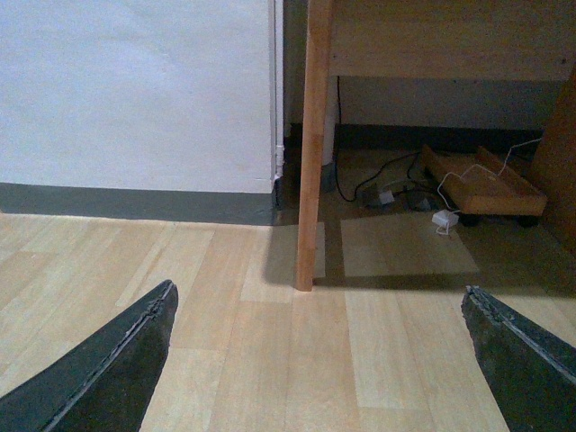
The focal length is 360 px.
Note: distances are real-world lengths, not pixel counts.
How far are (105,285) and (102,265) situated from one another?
3.56 inches

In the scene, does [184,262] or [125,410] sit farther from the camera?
[184,262]

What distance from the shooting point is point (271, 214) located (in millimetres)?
1110

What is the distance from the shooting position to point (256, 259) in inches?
37.90

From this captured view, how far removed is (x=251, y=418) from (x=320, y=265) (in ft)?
1.43

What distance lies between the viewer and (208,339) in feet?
2.41

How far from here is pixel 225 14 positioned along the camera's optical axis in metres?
0.83

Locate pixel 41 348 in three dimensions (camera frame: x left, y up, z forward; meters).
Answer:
(0.486, -0.253, 0.703)

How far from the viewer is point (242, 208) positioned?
110.6 cm

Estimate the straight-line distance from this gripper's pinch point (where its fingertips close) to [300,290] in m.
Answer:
0.77

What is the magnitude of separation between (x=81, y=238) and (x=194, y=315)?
48.8 cm

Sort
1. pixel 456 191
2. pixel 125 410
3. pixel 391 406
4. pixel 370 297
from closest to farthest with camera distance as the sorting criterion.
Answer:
pixel 125 410
pixel 391 406
pixel 370 297
pixel 456 191

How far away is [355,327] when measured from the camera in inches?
30.09

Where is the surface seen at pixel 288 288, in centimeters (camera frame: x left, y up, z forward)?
(-0.2, -16.3, 87.0)

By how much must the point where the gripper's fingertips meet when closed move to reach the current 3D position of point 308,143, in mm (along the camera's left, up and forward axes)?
(-30, 169, 582)

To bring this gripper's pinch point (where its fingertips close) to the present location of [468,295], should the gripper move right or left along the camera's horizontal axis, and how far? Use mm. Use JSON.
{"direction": "right", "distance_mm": 41}

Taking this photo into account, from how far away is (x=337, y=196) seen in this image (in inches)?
50.54

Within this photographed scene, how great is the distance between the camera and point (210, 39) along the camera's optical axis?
2.826ft

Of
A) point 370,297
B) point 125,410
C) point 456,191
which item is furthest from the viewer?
point 456,191

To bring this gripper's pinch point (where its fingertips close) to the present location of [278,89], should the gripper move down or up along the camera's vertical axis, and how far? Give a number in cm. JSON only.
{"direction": "up", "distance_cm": 36.3}

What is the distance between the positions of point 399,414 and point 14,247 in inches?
41.68

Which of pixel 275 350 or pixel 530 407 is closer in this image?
pixel 530 407

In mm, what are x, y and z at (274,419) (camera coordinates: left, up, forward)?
(21, -330, 592)

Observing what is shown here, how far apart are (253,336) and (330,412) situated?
220 mm

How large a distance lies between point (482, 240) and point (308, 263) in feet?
1.94

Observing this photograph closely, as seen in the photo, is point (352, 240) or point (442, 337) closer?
point (442, 337)

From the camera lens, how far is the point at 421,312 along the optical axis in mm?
803
